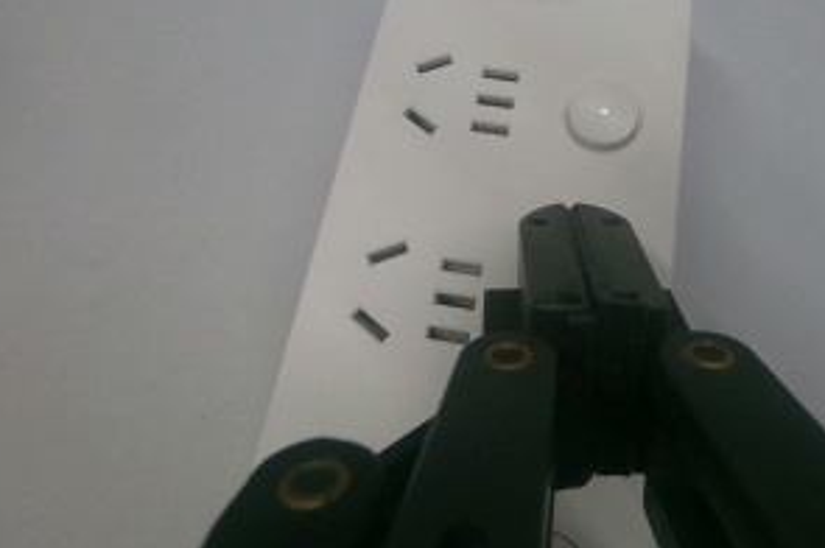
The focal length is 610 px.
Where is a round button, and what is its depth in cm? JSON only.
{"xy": [608, 113], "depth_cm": 12.1}
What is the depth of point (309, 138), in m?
0.156
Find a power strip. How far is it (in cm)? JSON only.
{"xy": [471, 202], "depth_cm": 11.6}
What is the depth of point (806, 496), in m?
0.050
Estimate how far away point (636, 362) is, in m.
0.073
